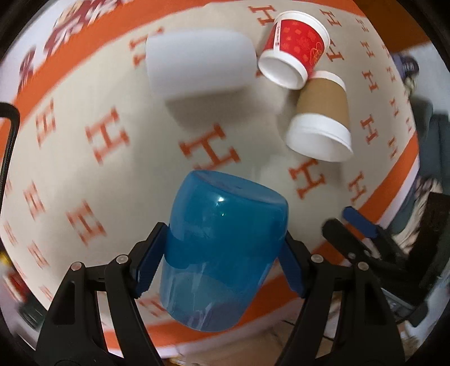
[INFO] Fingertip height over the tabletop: 52 millimeters.
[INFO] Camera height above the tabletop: 176 millimeters.
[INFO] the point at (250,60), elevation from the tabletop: 53 millimeters.
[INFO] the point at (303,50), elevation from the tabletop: 57 millimeters.
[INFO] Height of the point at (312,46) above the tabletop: 59 millimeters.
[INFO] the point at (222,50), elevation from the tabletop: 57 millimeters.
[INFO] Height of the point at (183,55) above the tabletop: 60 millimeters.
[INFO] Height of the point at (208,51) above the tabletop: 58 millimeters.
